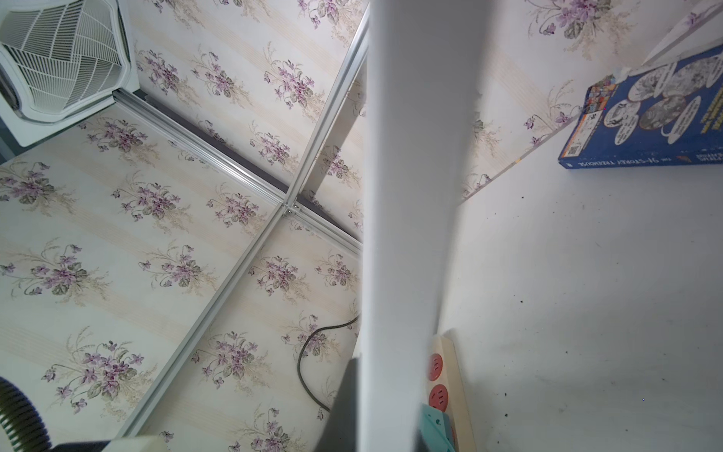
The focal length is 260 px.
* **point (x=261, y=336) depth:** 70.4cm
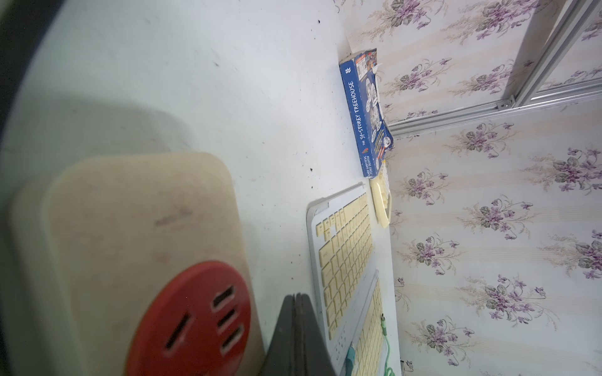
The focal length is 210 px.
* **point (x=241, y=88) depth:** 12.8cm
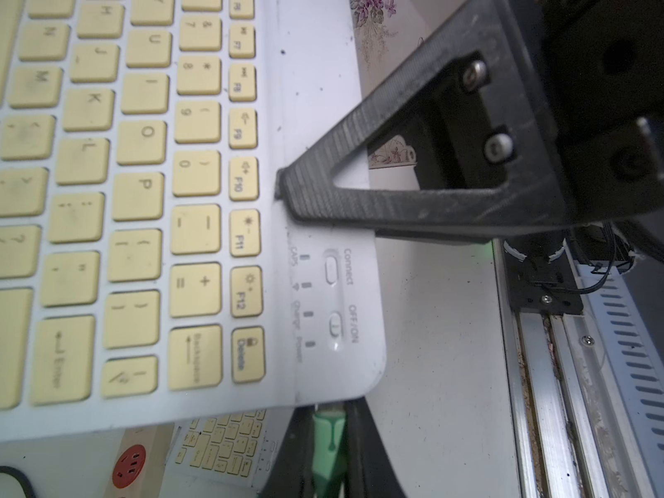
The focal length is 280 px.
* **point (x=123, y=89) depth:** 8.9cm
